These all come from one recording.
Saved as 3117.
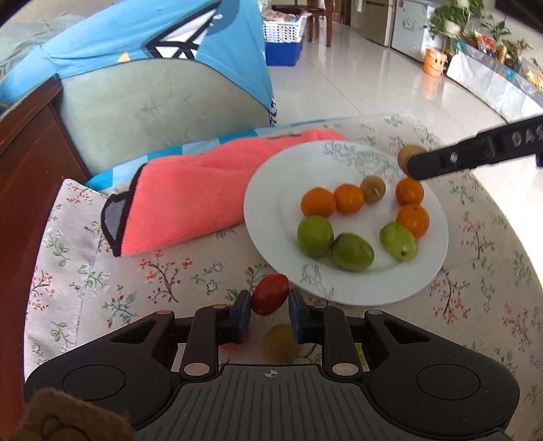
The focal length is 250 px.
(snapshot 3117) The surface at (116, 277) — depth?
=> Approximately 215 millimetres
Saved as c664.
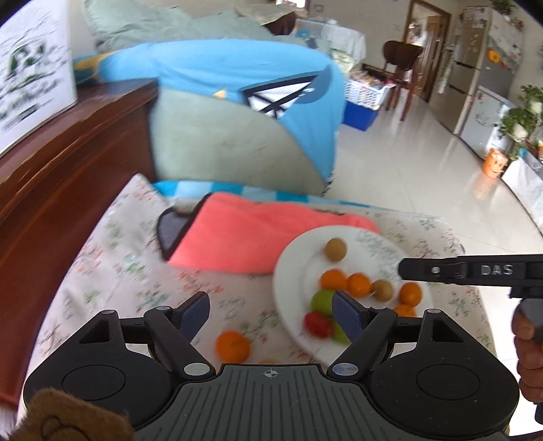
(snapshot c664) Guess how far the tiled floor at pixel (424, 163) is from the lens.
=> Approximately 1450 millimetres
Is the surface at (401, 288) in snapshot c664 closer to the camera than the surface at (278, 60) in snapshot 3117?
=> Yep
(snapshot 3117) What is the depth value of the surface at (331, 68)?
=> Approximately 1459 millimetres
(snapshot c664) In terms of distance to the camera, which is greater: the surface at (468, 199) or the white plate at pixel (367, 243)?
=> The surface at (468, 199)
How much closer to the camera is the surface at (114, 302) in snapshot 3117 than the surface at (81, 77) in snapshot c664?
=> 108 millimetres
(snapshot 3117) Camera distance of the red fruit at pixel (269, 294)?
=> Approximately 138 millimetres
